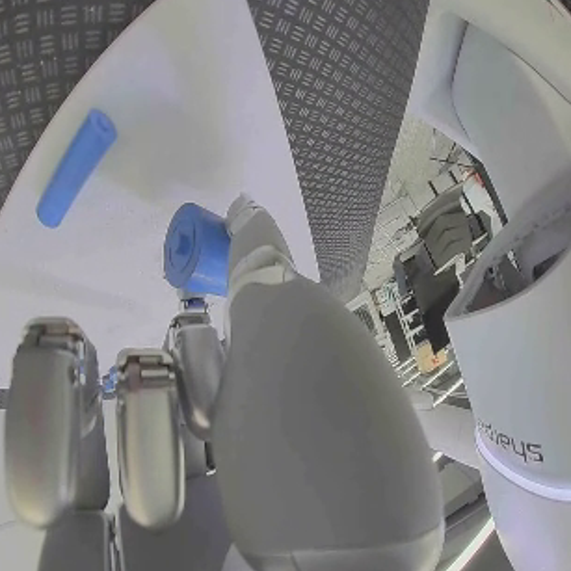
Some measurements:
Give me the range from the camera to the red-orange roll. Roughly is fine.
not in the image
